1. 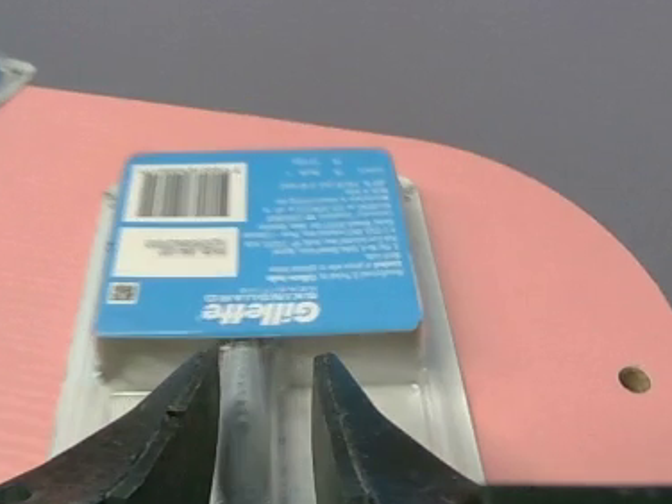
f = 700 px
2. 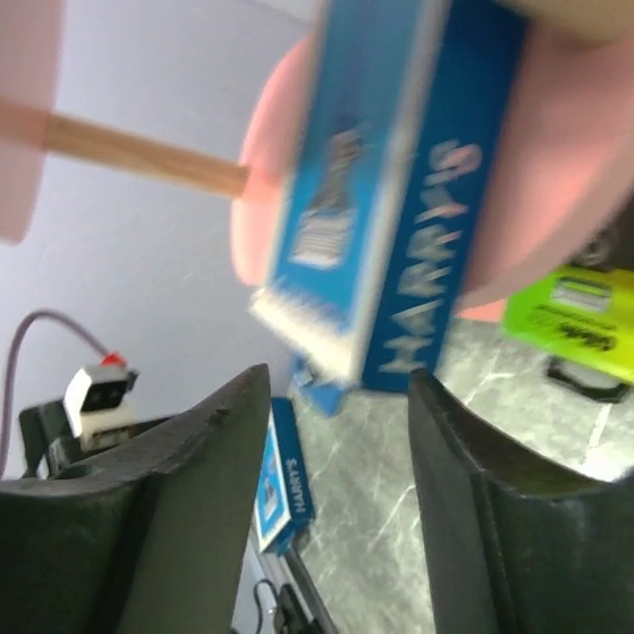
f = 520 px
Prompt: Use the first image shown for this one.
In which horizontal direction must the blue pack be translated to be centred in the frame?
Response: right

